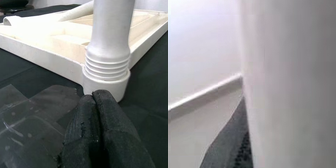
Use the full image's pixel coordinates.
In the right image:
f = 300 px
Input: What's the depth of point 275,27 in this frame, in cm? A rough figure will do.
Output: 5 cm
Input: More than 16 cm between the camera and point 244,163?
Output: nope
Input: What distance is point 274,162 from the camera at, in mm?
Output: 64 mm
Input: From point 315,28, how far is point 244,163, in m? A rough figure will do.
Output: 0.04 m
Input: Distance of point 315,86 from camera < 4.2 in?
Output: yep
